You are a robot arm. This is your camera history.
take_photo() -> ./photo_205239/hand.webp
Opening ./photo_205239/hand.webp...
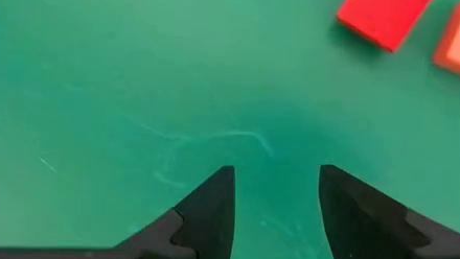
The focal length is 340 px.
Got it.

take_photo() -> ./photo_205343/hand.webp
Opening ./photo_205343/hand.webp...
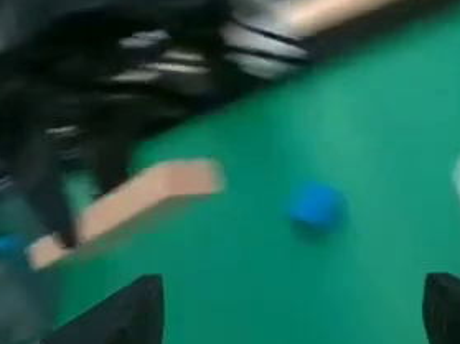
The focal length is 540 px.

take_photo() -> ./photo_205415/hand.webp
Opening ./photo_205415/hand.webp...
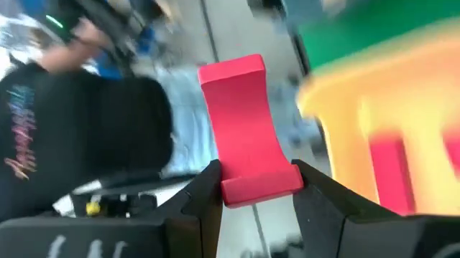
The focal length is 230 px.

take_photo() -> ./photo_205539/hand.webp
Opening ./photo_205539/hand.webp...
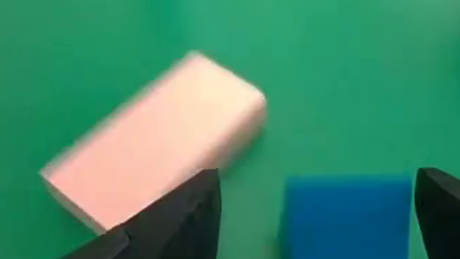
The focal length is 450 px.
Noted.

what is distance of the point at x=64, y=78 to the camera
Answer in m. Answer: 0.165
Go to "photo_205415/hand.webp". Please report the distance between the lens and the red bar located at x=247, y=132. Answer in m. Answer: 0.104
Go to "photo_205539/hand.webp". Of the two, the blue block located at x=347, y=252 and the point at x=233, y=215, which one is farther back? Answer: point at x=233, y=215
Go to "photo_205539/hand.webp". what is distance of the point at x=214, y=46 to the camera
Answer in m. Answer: 0.176
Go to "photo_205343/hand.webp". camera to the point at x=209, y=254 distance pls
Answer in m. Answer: 0.443
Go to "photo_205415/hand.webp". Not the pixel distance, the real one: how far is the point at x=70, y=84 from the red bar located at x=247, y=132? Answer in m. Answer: 0.468
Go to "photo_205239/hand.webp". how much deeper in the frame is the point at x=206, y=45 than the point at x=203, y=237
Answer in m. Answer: 0.103
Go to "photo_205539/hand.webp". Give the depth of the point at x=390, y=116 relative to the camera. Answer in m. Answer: 0.155
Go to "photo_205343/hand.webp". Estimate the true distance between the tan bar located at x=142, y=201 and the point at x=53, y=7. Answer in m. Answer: 0.109
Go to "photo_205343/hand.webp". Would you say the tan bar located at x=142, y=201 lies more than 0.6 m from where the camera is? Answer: No
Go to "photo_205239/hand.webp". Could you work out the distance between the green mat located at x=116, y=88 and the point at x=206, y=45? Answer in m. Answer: 0.050
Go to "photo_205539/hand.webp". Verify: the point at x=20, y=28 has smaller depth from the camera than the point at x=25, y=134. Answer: No
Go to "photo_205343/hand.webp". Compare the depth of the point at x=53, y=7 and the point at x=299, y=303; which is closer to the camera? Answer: point at x=53, y=7
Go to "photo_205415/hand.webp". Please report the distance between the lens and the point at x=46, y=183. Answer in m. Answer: 0.418
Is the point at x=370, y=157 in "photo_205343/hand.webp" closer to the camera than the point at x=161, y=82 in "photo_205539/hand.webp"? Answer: No
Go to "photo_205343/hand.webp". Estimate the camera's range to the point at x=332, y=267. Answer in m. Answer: 0.385
